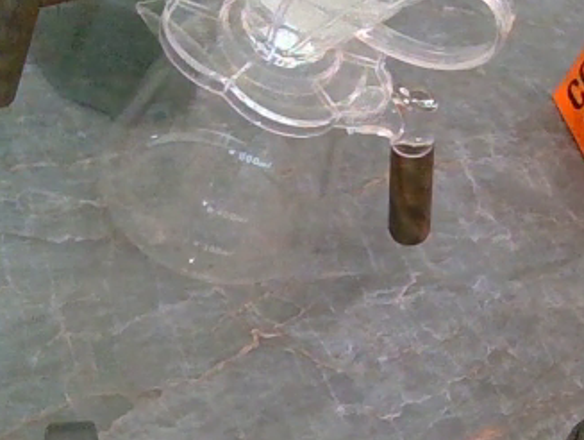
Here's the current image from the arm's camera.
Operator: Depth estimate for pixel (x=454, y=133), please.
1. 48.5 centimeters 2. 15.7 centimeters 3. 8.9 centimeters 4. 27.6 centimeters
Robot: 1
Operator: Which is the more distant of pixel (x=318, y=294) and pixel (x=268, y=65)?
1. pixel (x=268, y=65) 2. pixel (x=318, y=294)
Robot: 2
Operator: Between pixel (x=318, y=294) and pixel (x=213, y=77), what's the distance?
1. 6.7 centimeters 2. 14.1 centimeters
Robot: 2
